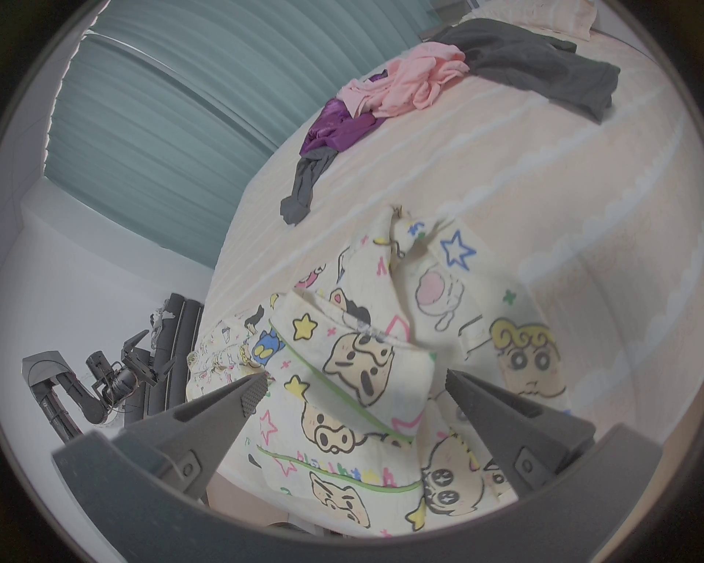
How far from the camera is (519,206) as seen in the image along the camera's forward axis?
0.341ft

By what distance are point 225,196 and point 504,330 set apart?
1961mm

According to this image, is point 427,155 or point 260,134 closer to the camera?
point 427,155

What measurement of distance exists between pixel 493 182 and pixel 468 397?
0.158 meters

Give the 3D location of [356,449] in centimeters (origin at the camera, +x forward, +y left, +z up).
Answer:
(8.2, -0.3, -9.1)

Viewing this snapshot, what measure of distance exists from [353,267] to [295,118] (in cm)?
152.4

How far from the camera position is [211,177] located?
1.237m

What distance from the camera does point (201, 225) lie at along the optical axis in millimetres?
1542

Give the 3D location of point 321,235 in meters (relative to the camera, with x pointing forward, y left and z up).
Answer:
(0.246, 0.040, 0.062)

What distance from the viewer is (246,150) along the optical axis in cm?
116.0

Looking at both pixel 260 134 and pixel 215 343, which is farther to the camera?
pixel 260 134

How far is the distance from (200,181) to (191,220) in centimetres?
43.4

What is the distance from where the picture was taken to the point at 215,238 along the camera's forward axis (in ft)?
5.611

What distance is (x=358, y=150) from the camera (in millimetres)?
288

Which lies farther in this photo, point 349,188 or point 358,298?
point 349,188

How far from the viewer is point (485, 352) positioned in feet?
0.287

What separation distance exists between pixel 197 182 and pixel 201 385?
5.613ft

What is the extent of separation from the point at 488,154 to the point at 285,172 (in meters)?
0.575

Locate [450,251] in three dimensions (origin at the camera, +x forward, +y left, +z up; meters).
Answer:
(0.113, -0.064, 0.019)

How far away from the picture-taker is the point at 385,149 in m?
0.240

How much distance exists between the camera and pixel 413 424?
79 mm

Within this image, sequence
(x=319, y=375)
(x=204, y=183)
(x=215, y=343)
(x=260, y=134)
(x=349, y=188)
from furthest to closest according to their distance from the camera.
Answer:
1. (x=204, y=183)
2. (x=260, y=134)
3. (x=215, y=343)
4. (x=349, y=188)
5. (x=319, y=375)

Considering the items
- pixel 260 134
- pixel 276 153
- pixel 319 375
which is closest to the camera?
pixel 319 375
